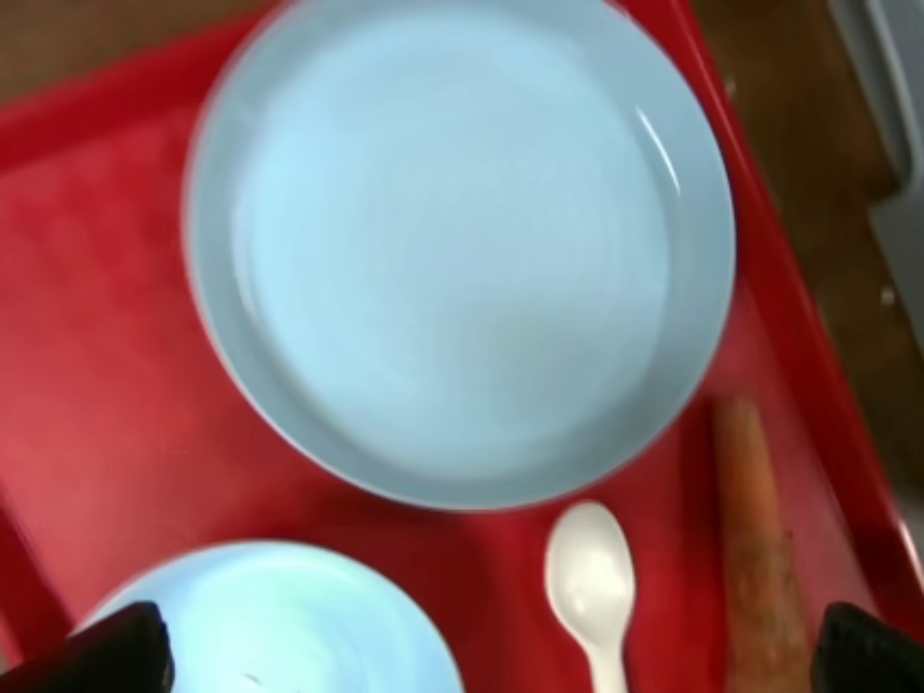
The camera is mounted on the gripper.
Advance the TCP 5.9 cm along its approach direction: would it remain short of the white spoon located at (590, 575)? (Y/N) Y
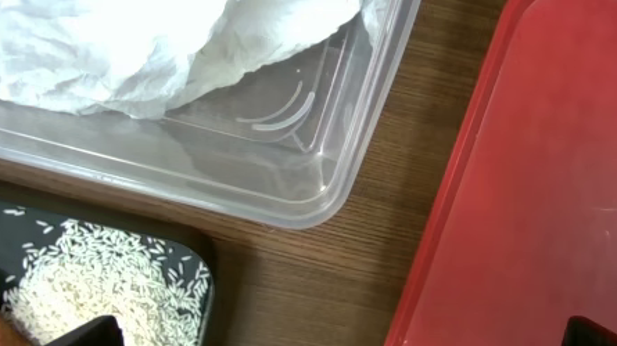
Advance the TCP 10 cm along its approach direction: would it remain short of the red tray located at (609, 220)? (Y/N) Y
